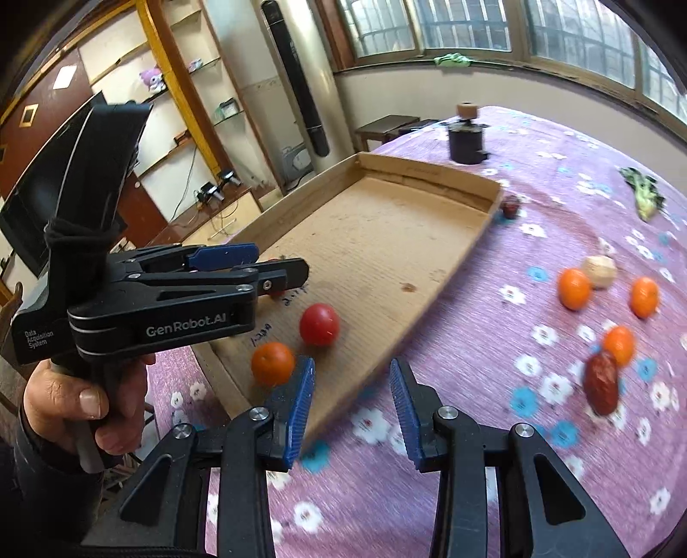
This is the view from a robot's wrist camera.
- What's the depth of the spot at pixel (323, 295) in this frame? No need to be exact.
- Its depth is about 23 centimetres.
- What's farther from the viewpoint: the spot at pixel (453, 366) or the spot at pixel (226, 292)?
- Farther: the spot at pixel (453, 366)
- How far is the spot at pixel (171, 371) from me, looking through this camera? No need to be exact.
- 21 centimetres.
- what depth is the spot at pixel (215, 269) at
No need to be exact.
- I'd say 18 centimetres.
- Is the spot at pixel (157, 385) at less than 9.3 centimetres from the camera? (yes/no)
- no
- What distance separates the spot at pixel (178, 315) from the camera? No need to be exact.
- I'd estimate 8 centimetres.
